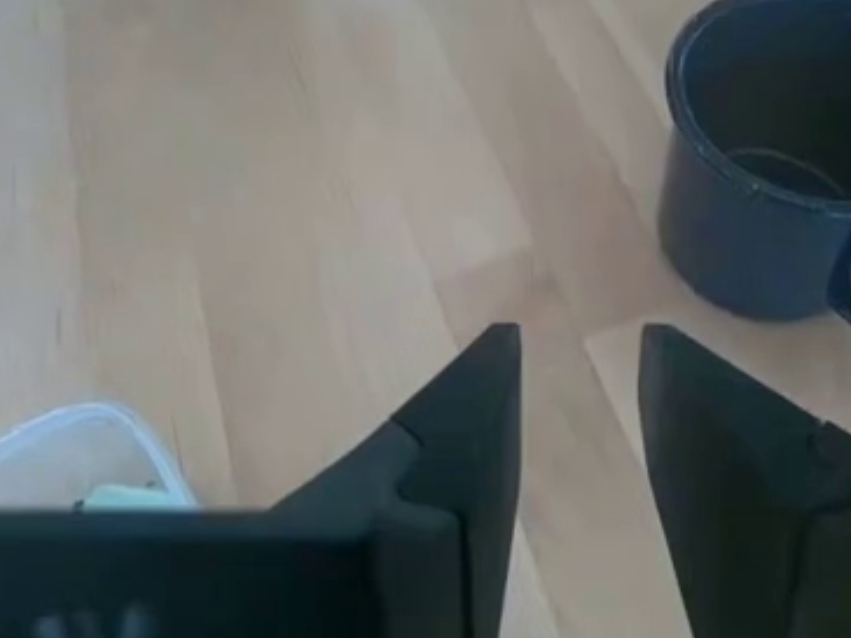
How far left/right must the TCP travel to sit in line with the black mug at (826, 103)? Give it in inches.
4.6 in to the right.
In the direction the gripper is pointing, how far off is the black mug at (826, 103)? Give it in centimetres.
21.0 cm.
